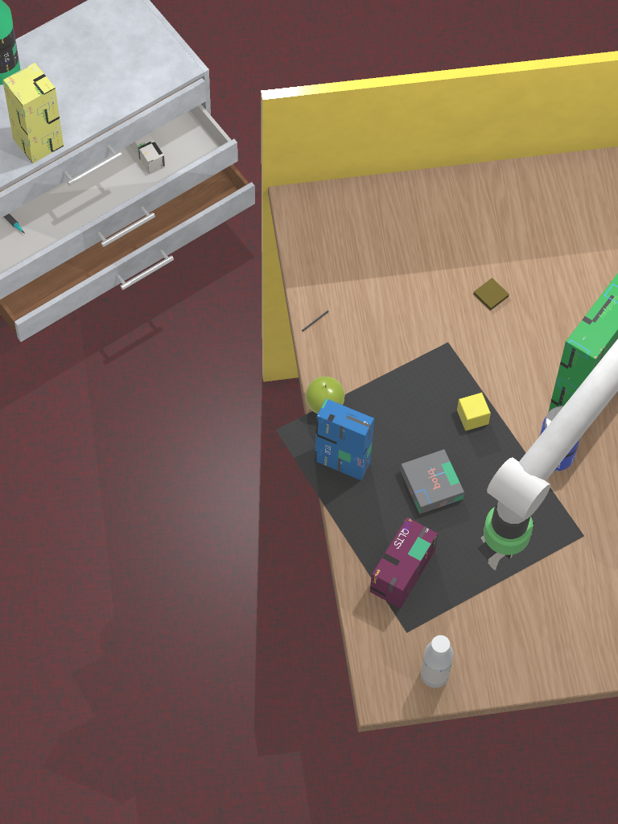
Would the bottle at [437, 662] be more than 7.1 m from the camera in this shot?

No.

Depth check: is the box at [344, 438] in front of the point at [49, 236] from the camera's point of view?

Yes.

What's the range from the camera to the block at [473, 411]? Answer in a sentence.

The distance from the camera to the block at [473, 411] comes out to 3.79 m.

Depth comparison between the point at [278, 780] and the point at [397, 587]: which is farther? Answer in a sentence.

Looking at the point at [278, 780] and the point at [397, 587], the one further back is the point at [278, 780].

